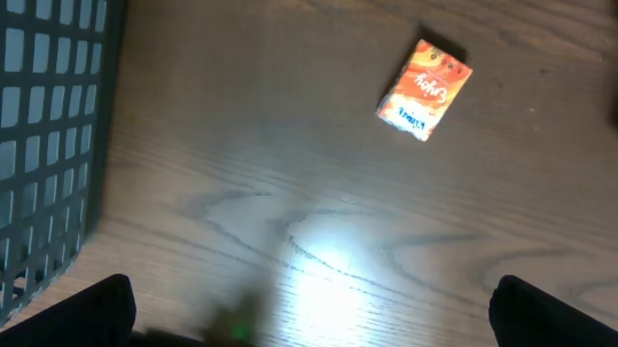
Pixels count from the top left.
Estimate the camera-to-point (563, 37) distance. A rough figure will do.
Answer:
About 328 mm.
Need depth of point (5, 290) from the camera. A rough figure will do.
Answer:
About 274 mm.
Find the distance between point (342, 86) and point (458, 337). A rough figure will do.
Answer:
About 292 mm.
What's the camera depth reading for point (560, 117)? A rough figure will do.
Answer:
About 342 mm.
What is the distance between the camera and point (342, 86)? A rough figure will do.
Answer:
About 356 mm.
